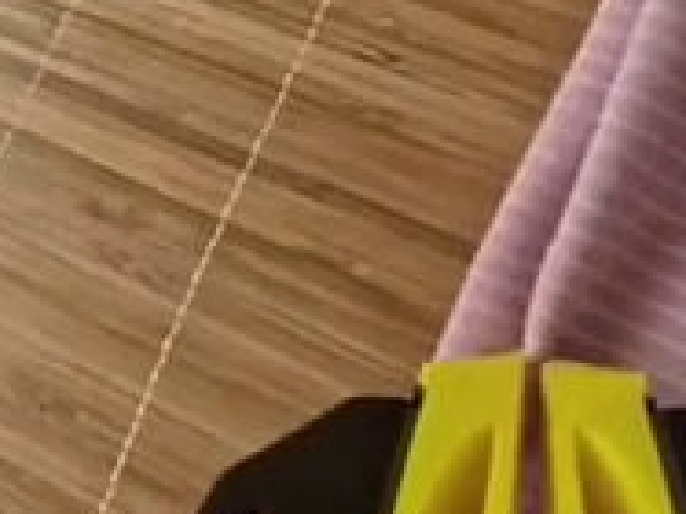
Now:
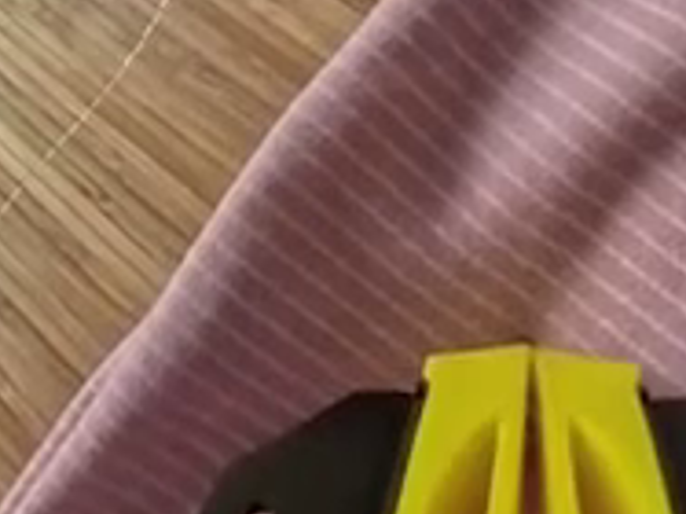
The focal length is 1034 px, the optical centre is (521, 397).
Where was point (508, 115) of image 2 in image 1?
out of view
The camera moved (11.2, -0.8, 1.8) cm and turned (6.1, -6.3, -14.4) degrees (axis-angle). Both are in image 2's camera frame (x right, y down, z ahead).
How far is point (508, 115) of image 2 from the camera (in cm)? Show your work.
In image 1: out of view, so can't triangulate
Depth by eye ~ 17.8 cm
